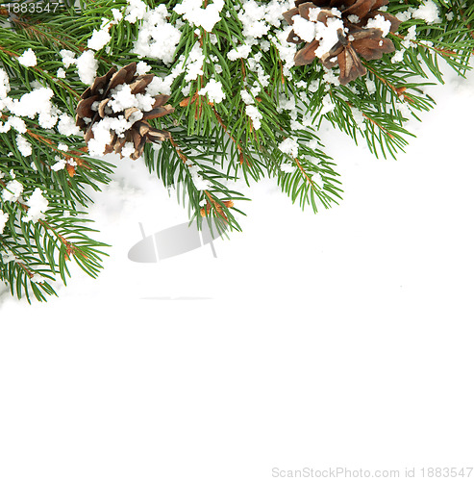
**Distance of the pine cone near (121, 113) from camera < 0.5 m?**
Yes

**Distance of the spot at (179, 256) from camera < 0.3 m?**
No

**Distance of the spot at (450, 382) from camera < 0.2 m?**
No

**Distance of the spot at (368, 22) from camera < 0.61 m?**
Yes

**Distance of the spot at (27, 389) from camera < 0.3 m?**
No

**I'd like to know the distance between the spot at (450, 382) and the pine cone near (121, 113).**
0.291 m

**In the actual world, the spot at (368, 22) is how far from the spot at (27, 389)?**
0.332 m

